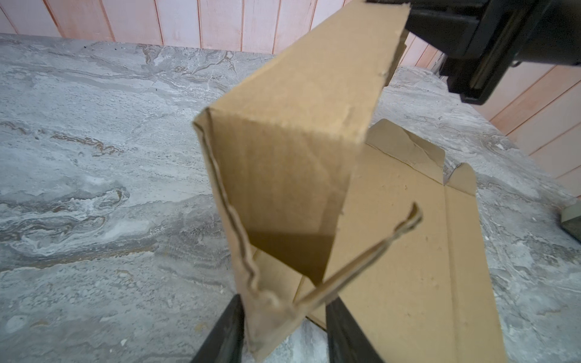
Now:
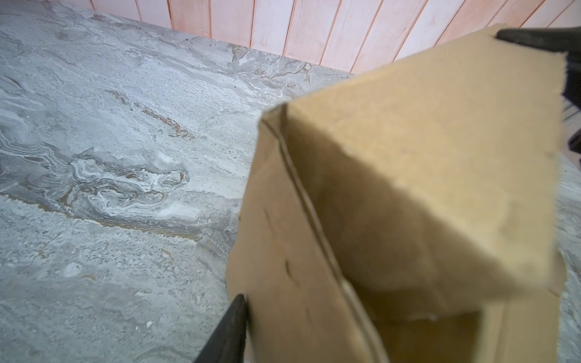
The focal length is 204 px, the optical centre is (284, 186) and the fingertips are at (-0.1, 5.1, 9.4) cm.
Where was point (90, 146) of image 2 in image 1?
out of view
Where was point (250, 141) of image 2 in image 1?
[186, 141]
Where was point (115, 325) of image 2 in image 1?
[86, 356]
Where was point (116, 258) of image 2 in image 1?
[66, 295]
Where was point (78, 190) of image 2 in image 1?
out of view
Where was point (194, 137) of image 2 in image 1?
[123, 151]
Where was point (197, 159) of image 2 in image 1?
[133, 172]
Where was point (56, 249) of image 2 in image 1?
out of view
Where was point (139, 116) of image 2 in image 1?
[49, 144]
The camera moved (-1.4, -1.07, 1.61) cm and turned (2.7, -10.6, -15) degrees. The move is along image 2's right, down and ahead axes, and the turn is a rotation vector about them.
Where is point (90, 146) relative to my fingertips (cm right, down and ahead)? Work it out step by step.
Match in image 1: out of view, so can't triangulate
Estimated depth ≈ 20.7 cm
Right of the camera ≈ -19.7 cm
Down from the camera ≈ -3.9 cm
Offset = (right, down, depth) - fingertips = (-19.7, -3.9, 20.7) - (-0.1, 5.1, 9.4) = (-19.6, -9.0, 11.3) cm
Would the fingertips close on that exact spot? no
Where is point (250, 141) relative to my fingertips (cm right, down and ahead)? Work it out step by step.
Match in image 1: (186, 141)
Lens distortion: small
With the camera's turn undone = (186, 141) rotated by (-2.7, 10.6, 15) degrees = (242, 136)
Shift in x = 242 - 250 = -8 px, too small to triangulate
Estimated depth ≈ 26.1 cm
Right of the camera ≈ -4.4 cm
Down from the camera ≈ -5.4 cm
Offset = (right, down, depth) - fingertips = (-4.4, -5.4, 26.1) - (-0.1, 5.1, 9.4) = (-4.3, -10.5, 16.7) cm
Would the fingertips close on that exact spot? no
